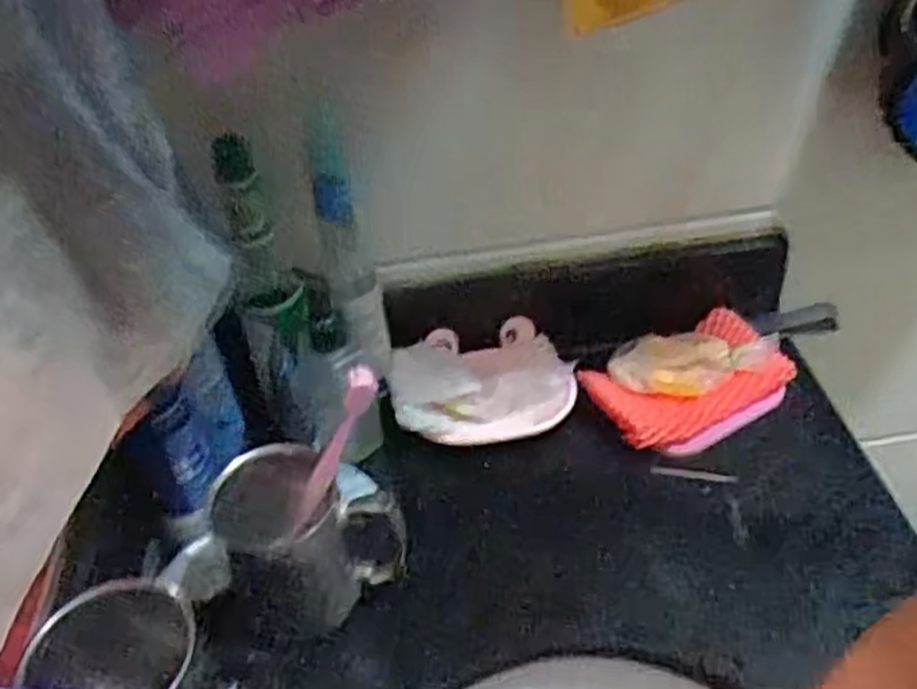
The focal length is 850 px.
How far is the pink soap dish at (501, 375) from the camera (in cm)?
65.9
